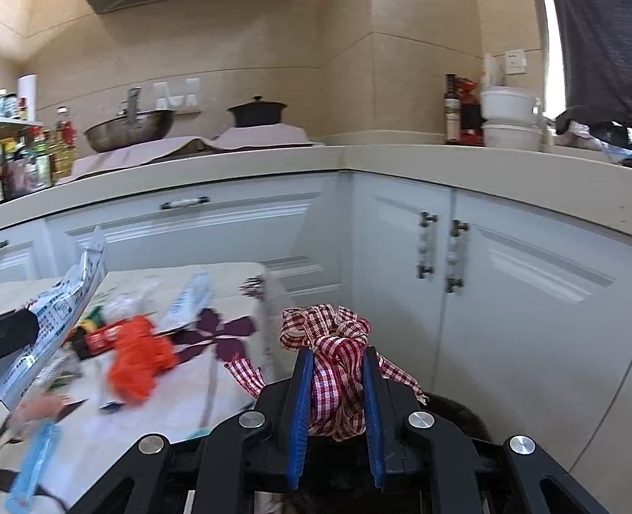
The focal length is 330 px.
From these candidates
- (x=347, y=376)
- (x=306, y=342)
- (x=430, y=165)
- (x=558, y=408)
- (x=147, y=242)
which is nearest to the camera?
(x=347, y=376)

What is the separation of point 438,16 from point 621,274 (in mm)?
1017

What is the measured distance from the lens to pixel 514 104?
2.294ft

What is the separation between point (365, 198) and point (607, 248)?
1.904 ft

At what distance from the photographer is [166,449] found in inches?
2.45

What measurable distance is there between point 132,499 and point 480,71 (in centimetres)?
127.3

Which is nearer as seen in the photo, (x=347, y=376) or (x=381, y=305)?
(x=347, y=376)

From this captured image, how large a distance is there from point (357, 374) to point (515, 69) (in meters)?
1.126

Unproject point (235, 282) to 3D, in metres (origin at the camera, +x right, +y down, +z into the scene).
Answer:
(-0.110, 0.035, 0.443)

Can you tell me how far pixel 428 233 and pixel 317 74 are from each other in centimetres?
103.5

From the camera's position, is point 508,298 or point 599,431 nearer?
point 599,431

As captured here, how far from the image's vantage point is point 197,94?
1.071 m

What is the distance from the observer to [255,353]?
319 mm

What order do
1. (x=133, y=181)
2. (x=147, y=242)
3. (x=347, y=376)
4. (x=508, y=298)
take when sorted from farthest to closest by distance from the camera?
(x=147, y=242) → (x=133, y=181) → (x=508, y=298) → (x=347, y=376)

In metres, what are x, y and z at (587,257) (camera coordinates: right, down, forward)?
(0.290, -0.005, 0.265)

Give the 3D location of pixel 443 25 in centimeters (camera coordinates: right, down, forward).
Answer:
(40.1, -77.8, 83.4)

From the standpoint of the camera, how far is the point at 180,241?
74.9cm

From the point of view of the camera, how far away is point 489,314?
0.432 meters

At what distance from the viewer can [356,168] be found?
754 mm

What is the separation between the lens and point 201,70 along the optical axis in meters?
1.097

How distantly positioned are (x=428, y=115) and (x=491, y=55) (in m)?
0.324

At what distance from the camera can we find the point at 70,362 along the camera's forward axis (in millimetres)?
229
